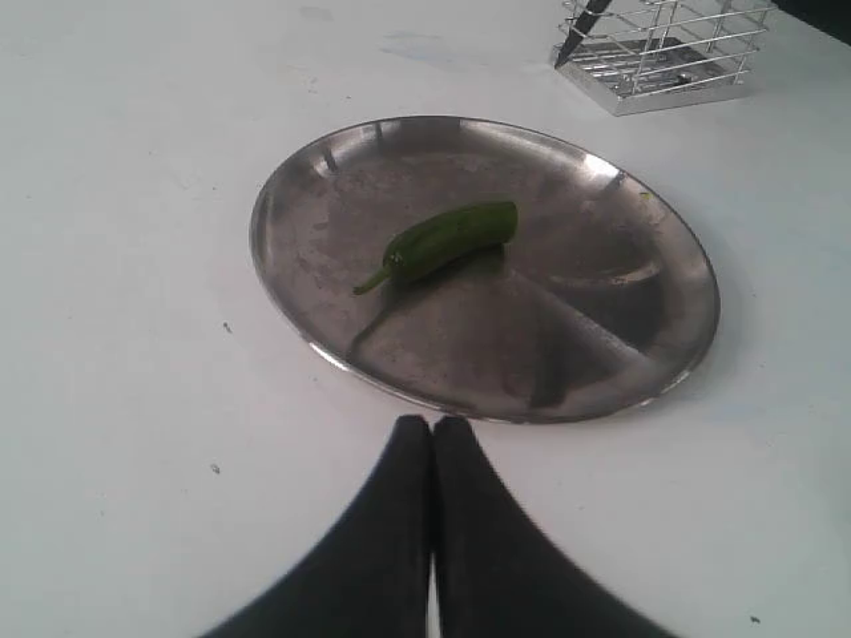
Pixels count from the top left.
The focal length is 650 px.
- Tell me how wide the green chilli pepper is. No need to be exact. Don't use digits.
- twenty-seven millimetres
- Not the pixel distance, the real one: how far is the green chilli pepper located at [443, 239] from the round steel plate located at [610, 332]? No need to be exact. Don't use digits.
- ninety-eight millimetres
